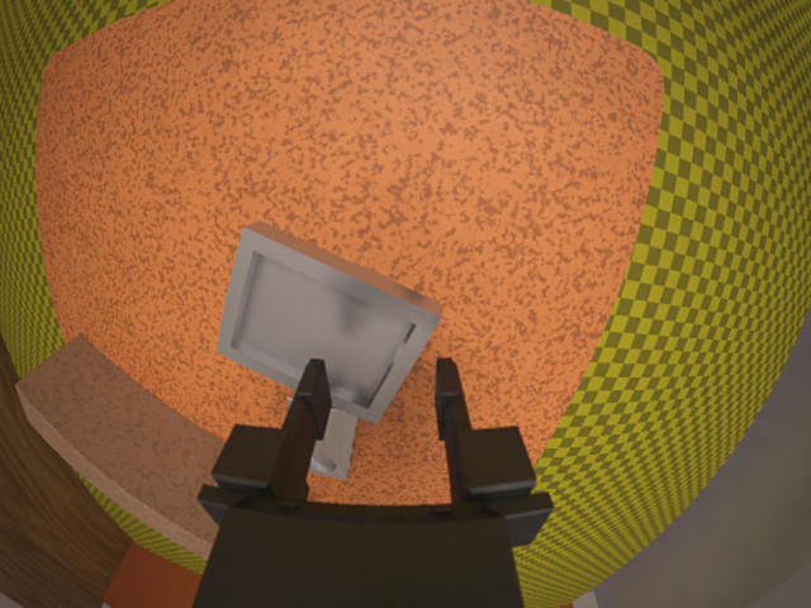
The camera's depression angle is 66 degrees.
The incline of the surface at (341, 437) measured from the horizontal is 0 degrees.
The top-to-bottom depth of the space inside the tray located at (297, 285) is 0.008 meters.
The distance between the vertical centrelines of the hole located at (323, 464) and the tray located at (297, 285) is 0.100 meters.
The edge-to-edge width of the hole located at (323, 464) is 0.017 meters.
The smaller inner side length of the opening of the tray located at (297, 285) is 0.054 meters.
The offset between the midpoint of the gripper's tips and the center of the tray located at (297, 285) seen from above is 0.034 meters.
